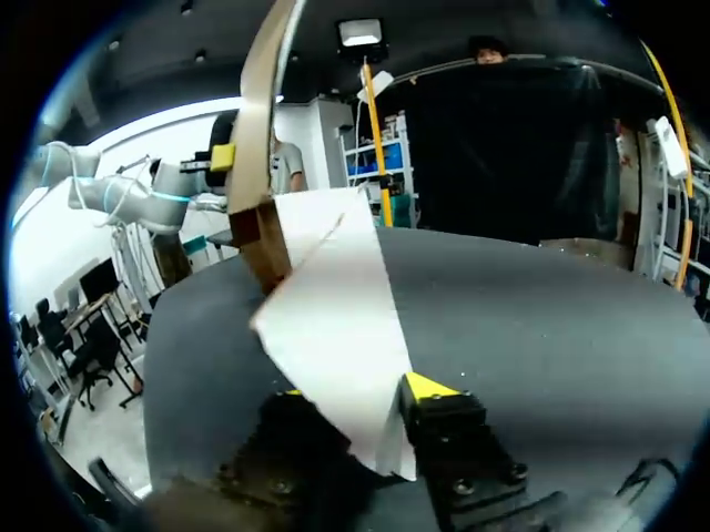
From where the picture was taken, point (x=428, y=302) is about 0.28 m away.
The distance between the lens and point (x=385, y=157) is 2.78 m.
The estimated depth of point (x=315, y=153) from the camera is 3.18 m.
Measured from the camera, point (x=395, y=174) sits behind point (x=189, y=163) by 2.67 m.
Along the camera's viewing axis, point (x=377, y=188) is 2.93 m out.
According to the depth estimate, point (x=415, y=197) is 2.72 m from the camera.
